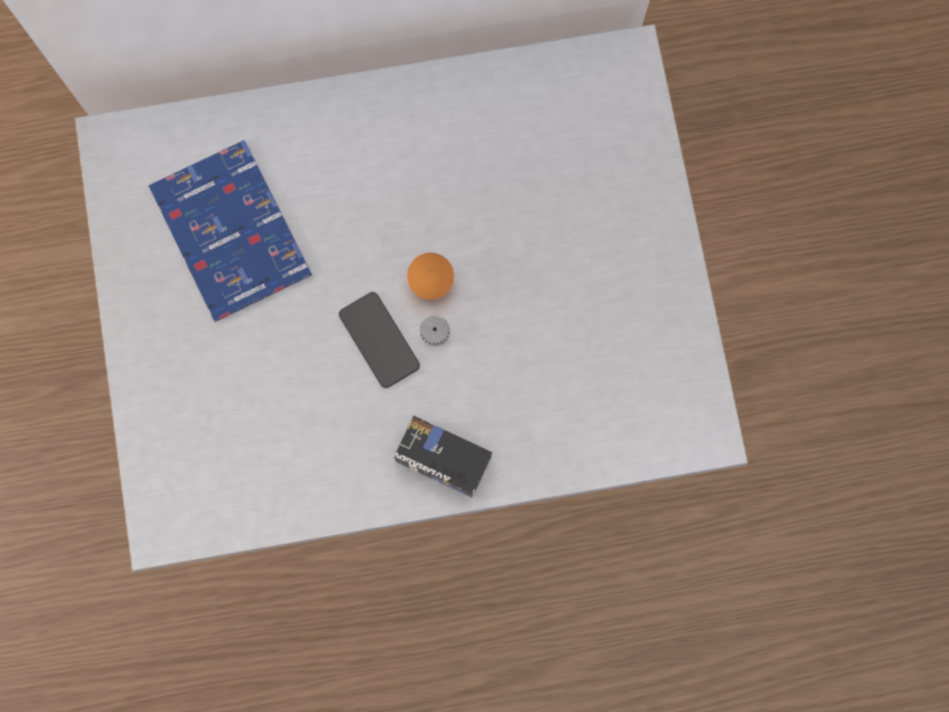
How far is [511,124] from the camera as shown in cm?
222.2

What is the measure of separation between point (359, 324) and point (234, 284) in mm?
206

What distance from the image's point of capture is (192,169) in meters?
2.192

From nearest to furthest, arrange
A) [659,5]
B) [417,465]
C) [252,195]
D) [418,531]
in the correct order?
[417,465] < [252,195] < [418,531] < [659,5]

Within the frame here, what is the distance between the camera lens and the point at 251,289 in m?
2.156

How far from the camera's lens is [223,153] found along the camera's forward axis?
2198mm

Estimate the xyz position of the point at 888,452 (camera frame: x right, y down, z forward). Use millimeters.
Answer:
(921, 214, 3065)

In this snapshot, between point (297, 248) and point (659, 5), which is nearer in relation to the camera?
point (297, 248)

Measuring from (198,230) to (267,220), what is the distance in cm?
11.0

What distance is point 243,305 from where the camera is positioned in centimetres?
215.1

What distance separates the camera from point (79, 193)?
316.4 centimetres

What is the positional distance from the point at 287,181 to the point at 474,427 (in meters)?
0.496

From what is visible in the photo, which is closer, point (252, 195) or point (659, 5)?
point (252, 195)

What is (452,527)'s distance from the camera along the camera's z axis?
302.6cm

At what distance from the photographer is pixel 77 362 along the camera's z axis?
121.62 inches

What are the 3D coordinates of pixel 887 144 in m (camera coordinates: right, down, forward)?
(0.959, -0.491, 3.201)

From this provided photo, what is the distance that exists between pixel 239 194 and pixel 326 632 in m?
1.169
